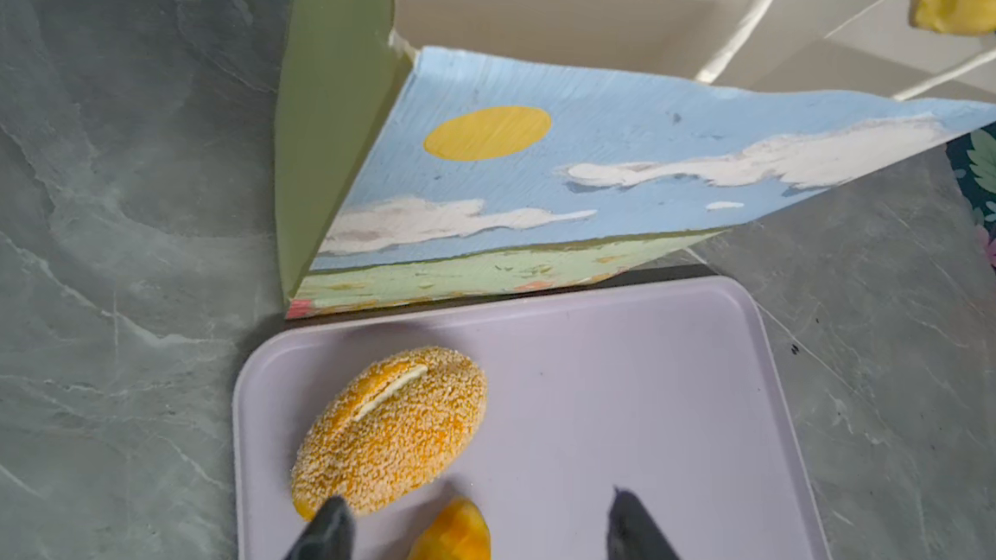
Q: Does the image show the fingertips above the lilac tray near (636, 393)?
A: No.
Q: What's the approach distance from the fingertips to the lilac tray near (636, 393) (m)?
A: About 0.24 m.
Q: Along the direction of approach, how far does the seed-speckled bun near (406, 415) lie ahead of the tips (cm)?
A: 15 cm.
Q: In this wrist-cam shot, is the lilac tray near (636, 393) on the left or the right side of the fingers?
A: Going by the photo, right.
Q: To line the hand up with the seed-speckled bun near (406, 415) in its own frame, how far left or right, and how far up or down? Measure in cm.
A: Shift 4 cm to the left and 13 cm down.
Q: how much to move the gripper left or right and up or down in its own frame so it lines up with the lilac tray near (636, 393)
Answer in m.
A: To line the gripper up with the lilac tray near (636, 393) in its own frame, it should move 0.11 m to the right and 0.21 m down.
